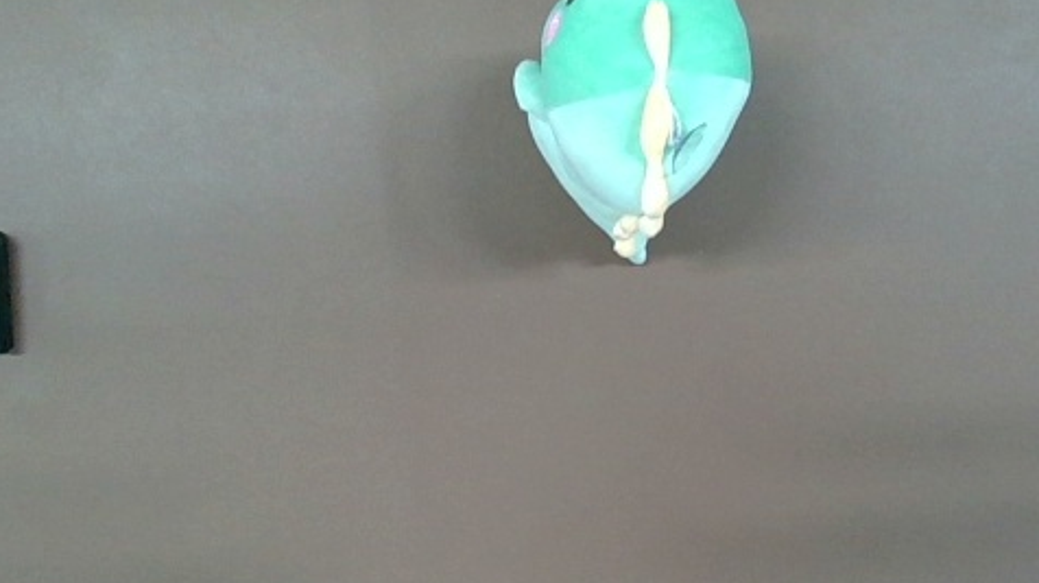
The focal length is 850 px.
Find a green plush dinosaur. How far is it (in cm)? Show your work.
Position in the image: (638, 84)
Endpoints: (543, 24), (722, 150)
Size in pixels = √((722 − 543)² + (150 − 24)²) = 219 px
Physical size ≈ 10.6 cm
Distance from the camera = focal length × physical size / size in pixels = 850 × 10.6 / 219 = 41.1 cm
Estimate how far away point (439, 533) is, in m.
0.619
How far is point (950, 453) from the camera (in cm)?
60.0
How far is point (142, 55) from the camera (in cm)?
55.4
